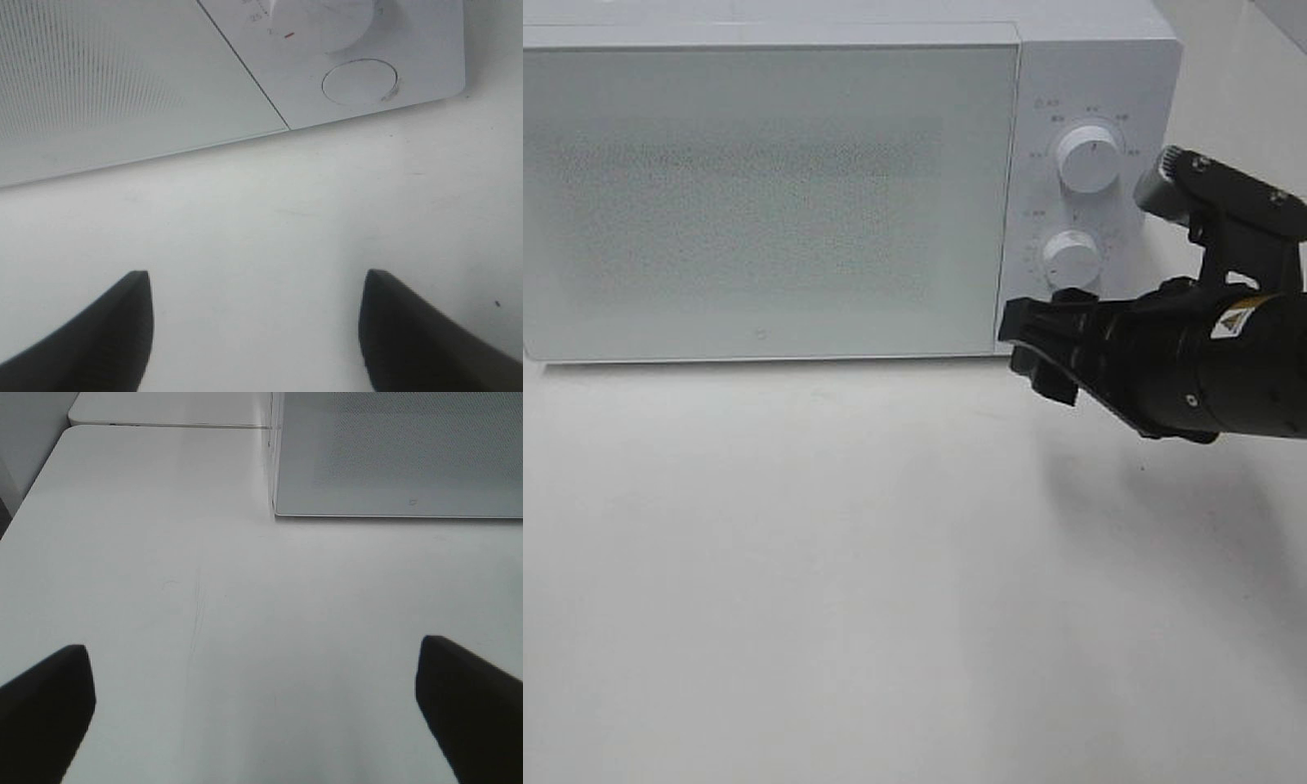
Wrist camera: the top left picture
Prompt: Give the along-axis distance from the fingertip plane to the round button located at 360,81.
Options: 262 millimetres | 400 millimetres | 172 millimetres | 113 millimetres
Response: 113 millimetres

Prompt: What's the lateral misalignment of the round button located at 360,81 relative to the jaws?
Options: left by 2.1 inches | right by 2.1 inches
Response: right by 2.1 inches

